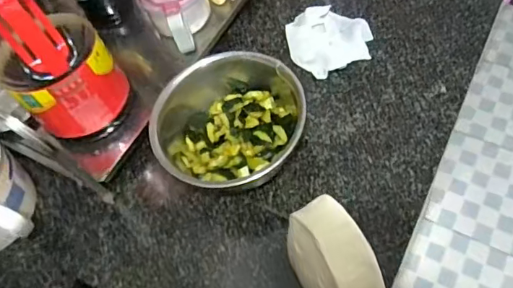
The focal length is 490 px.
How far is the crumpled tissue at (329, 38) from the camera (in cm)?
71.2
